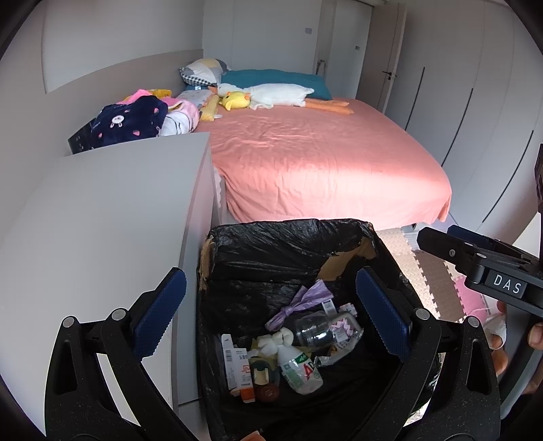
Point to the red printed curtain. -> Not in this picture.
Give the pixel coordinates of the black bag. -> (288, 227)
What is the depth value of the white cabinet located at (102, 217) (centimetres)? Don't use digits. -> Twenty-four centimetres.
